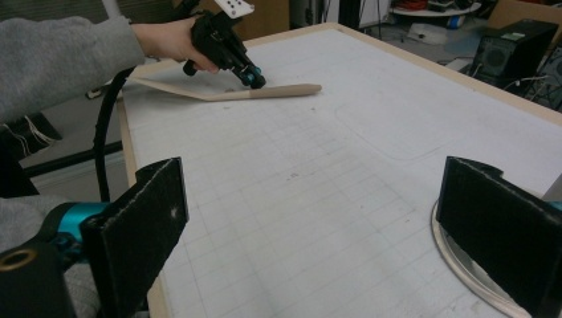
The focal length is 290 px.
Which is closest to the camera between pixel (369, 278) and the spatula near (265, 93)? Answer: pixel (369, 278)
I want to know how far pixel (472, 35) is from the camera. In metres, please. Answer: 2.587m
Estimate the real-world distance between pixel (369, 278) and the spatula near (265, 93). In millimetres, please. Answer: 327mm
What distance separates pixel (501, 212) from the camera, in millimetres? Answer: 70mm
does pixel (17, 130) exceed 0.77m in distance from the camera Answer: yes
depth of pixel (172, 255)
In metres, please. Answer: 0.261m
